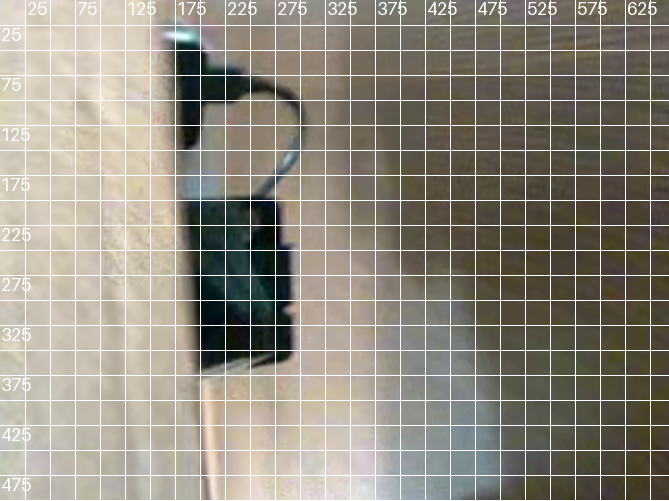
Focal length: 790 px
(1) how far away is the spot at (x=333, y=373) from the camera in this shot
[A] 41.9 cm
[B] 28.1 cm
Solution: [A] 41.9 cm
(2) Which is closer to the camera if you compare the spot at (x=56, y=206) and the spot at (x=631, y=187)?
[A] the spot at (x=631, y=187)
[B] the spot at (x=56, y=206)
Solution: [B] the spot at (x=56, y=206)
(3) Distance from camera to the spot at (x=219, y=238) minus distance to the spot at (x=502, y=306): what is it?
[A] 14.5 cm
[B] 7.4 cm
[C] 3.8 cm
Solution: [C] 3.8 cm
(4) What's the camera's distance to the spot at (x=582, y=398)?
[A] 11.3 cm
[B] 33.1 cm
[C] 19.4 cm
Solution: [C] 19.4 cm
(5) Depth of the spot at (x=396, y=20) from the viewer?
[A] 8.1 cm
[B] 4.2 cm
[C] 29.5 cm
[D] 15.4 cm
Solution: [C] 29.5 cm
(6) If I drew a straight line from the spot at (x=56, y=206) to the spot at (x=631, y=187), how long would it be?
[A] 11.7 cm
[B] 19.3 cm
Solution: [A] 11.7 cm
